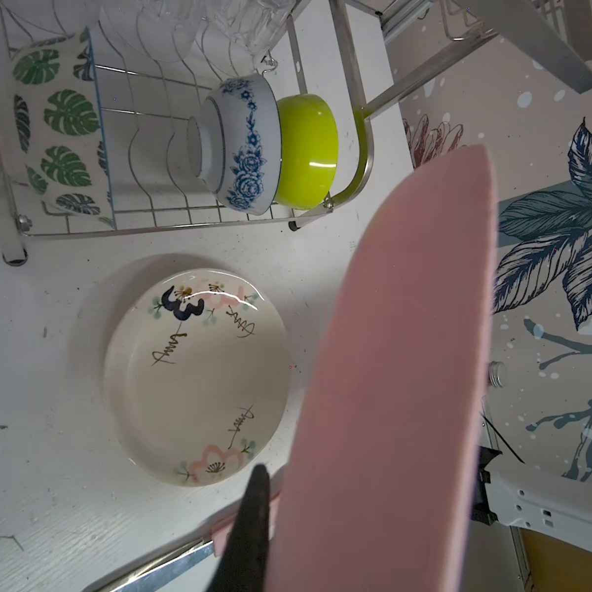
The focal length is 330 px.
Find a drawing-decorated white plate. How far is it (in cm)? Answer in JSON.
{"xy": [196, 376], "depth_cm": 34.0}
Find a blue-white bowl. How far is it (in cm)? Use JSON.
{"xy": [242, 143], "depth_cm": 26.7}
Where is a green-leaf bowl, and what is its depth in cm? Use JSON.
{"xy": [53, 129], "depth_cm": 18.4}
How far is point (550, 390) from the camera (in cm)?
66.8
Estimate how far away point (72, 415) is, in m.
0.288
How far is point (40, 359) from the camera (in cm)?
27.9
